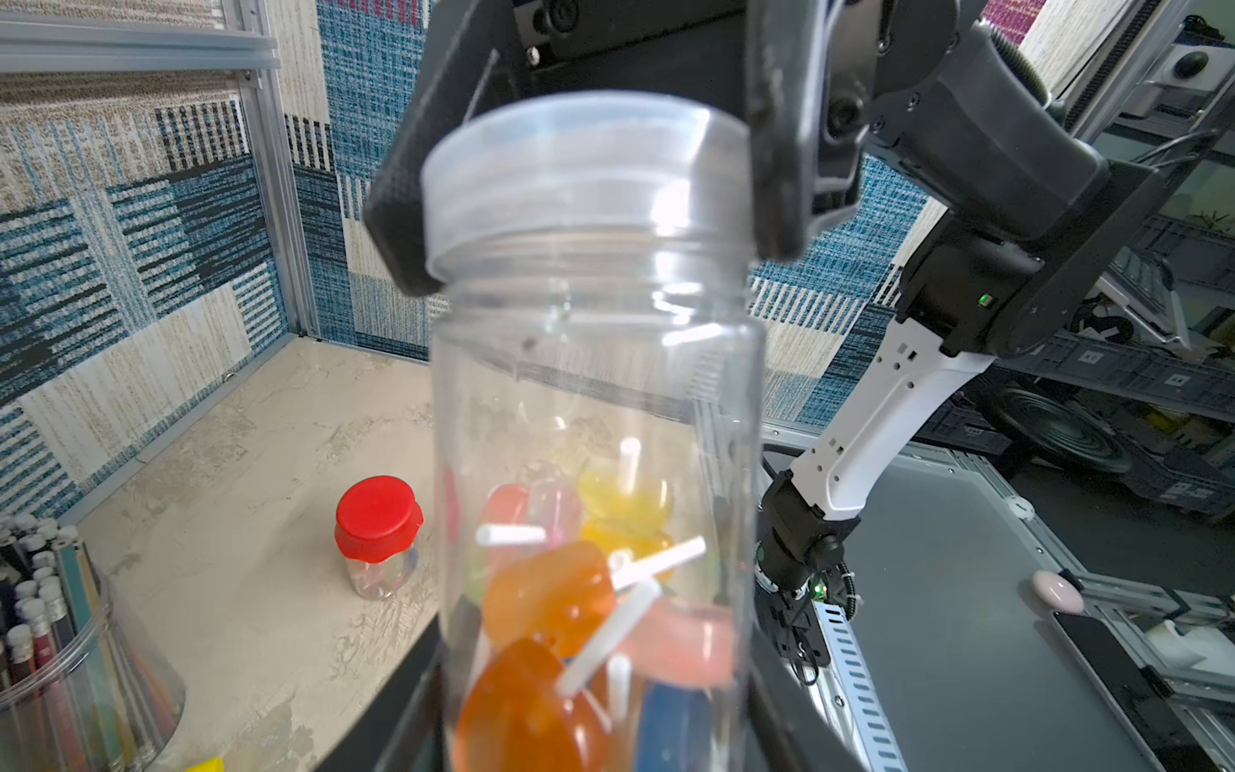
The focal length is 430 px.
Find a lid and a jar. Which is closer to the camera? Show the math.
Lid: at (379, 518), depth: about 37.9 cm
Jar: at (615, 604), depth: about 6.0 cm
Compare the depths: 6.0 < 37.9
Answer: jar
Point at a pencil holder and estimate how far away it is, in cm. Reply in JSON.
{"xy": [92, 711], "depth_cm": 25.2}
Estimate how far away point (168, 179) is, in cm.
48.7
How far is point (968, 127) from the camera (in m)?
0.226
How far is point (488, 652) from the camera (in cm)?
6.3
